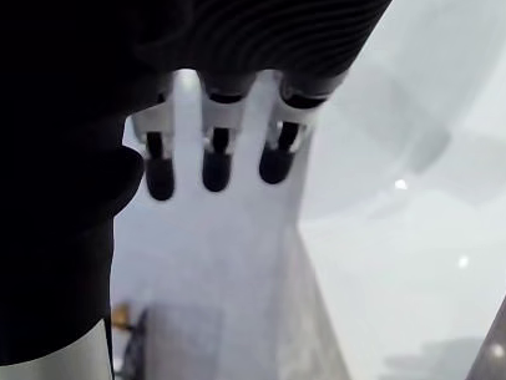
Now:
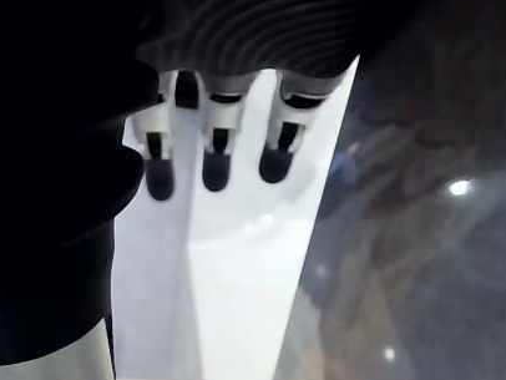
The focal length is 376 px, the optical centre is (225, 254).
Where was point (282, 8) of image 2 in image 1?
on the gripper
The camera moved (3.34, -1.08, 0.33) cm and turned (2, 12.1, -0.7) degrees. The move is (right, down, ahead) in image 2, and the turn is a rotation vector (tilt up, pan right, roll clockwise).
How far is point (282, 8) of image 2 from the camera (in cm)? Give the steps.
In image 1: it moves with the camera, so can't triangulate
Estimated depth: about 6.5 cm
